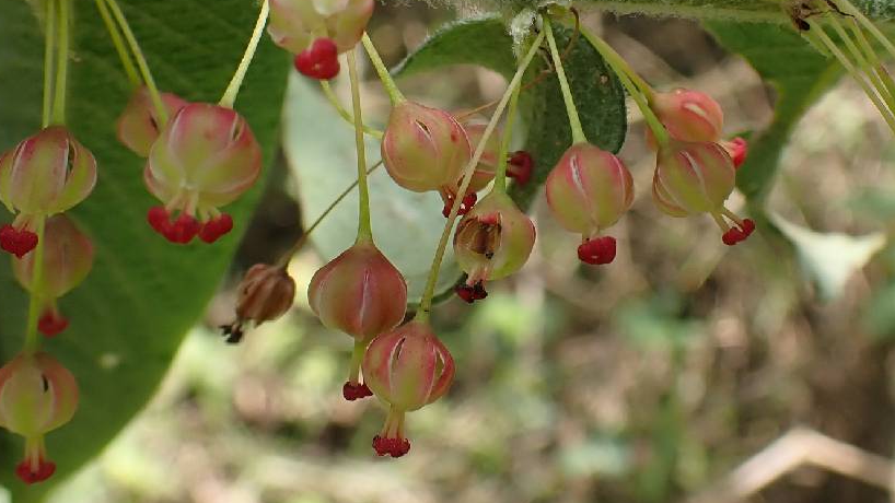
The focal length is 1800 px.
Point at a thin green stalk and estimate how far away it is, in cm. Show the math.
Location: (468, 176)
Opposite edges: (416, 317), (535, 35)
Span in pixels = sqrt((535 - 416)^2 + (317 - 35)^2) = 306 px
Physical span: about 1.8 cm
Distance from the camera = focal length * physical span / span in pixels = 1800 * 1.8 / 306 = 10.6 cm
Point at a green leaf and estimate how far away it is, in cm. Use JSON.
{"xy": [120, 202], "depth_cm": 13.9}
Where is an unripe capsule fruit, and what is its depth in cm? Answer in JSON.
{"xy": [200, 172], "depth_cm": 10.2}
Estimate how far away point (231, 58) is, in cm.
13.1
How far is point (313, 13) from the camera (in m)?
0.10
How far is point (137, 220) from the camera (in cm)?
14.0
